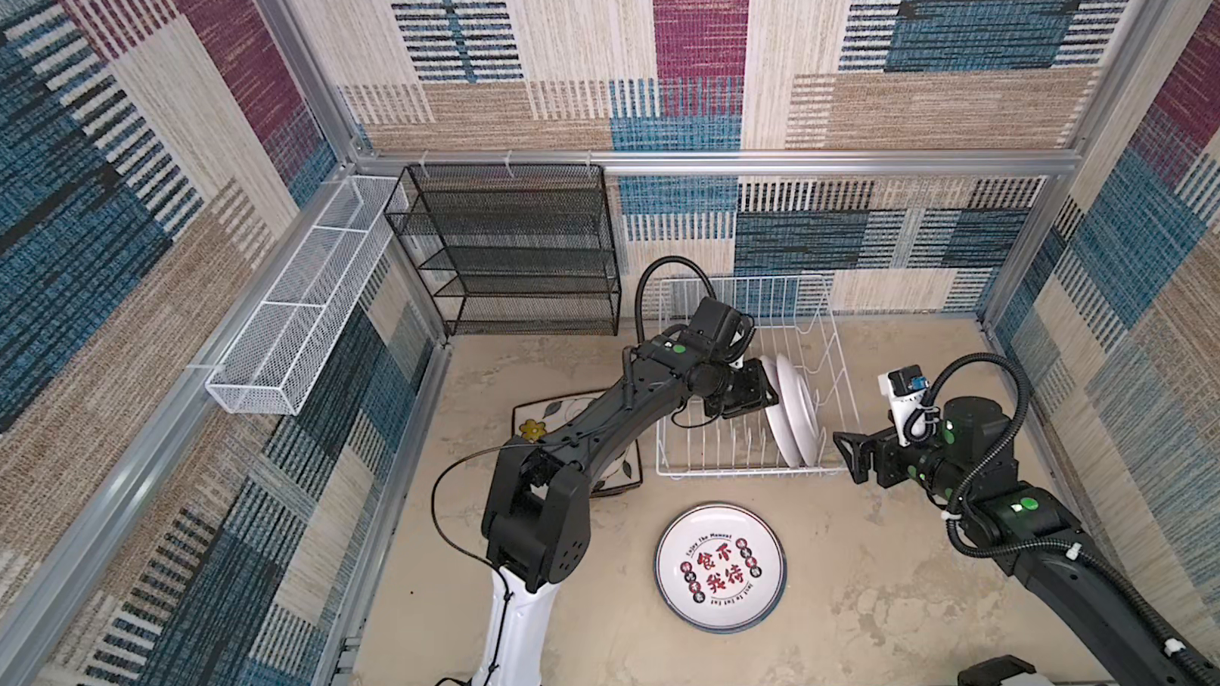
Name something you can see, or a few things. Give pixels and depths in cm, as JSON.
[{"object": "black wire shelf", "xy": [500, 248], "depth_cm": 111.2}]
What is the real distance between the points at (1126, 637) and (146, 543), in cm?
92.7
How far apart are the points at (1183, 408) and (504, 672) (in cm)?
92.2
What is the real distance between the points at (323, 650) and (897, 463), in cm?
88.5
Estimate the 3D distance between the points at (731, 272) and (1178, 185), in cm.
70.7
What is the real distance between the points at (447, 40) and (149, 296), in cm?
49.9
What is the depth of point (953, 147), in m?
0.971
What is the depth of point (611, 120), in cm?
91.8
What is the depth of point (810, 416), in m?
0.905
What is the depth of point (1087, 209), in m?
0.955
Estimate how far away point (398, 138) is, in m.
0.931
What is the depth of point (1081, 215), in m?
0.973
